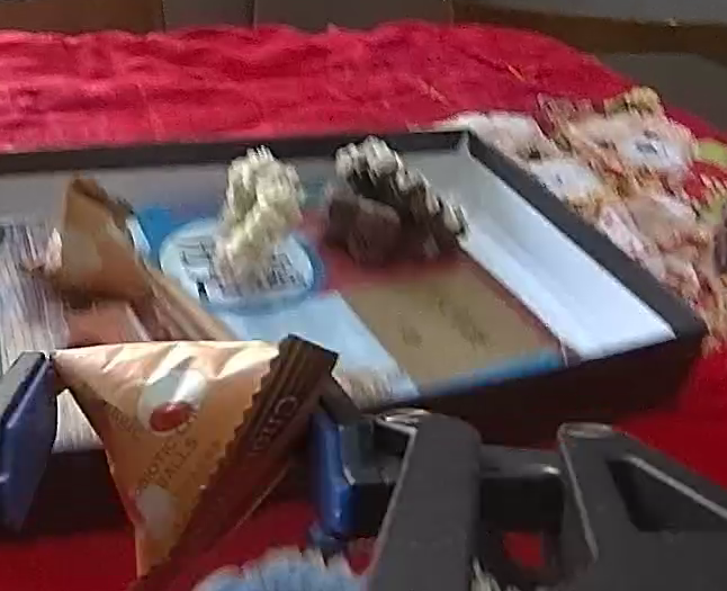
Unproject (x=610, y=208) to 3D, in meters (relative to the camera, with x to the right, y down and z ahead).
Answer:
(0.156, -0.049, 0.509)

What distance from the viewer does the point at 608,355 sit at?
0.31 meters

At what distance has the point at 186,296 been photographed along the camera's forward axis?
1.211 ft

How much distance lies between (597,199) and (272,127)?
0.727 feet

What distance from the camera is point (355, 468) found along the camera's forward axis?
4.19 inches

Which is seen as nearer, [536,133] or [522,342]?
[522,342]

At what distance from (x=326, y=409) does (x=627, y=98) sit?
63.2cm

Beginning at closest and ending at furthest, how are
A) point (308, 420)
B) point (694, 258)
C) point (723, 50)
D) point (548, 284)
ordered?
point (308, 420), point (548, 284), point (694, 258), point (723, 50)

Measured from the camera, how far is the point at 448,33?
794 millimetres

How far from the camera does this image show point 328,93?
0.63 m

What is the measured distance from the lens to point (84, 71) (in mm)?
593

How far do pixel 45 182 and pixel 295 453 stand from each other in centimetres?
31.5

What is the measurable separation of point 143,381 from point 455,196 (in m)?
0.37

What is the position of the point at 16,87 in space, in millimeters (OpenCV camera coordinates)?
(-243, -145, 541)

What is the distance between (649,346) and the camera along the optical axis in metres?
0.32

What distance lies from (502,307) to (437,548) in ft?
1.07

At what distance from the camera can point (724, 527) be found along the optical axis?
0.09 meters

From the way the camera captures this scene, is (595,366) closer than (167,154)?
Yes

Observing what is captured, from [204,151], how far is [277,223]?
0.329 feet

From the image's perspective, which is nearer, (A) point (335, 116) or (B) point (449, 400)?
(B) point (449, 400)

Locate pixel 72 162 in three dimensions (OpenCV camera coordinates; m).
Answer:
(-0.148, -0.067, 0.405)

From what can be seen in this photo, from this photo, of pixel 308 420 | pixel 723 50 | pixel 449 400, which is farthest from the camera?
pixel 723 50

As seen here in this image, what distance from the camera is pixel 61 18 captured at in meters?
0.81
